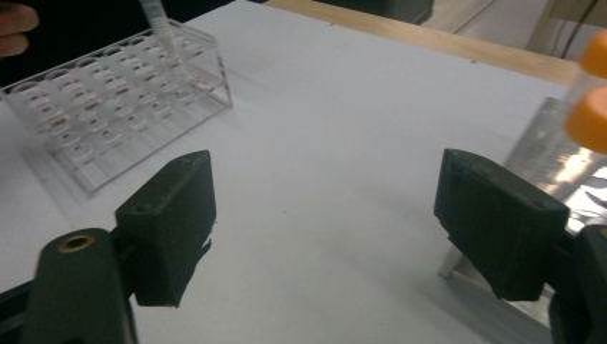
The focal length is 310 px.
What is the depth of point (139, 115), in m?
0.271
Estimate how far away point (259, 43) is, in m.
0.416
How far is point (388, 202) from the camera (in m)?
0.229
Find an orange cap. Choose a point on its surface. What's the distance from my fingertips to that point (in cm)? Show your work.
Where the fingertips would meet: at (327, 190), depth ≈ 11.2 cm
Orange cap: at (587, 119), depth ≈ 9.3 cm
Forward = object depth − fingertip depth = 9.3 − 11.2 = -1.9 cm
Right of the fingertips ≈ 7.7 cm
Down from the fingertips ≈ -2.2 cm
Total distance = √(forward² + right² + down²) = √((-1.9)² + 7.7² + (-2.2)²) = 8.2 cm
